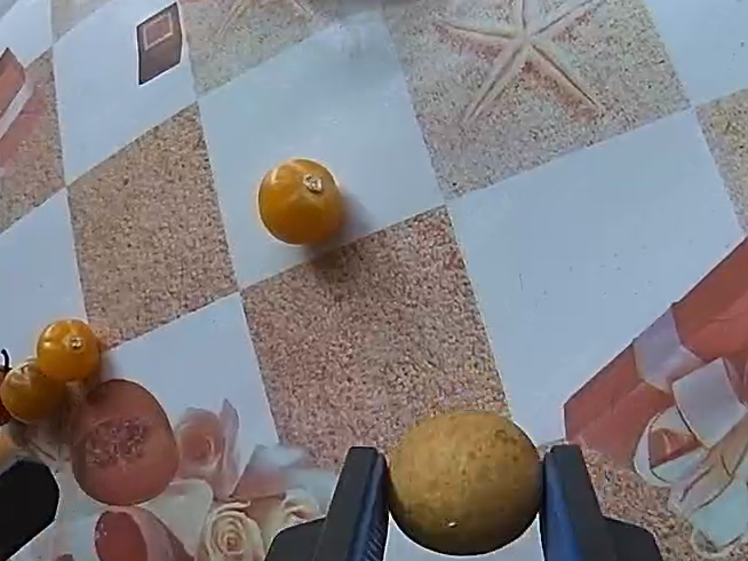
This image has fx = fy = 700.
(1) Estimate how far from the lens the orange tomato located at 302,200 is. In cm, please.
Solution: 17.1cm.
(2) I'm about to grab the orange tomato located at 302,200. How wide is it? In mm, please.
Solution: 22mm.
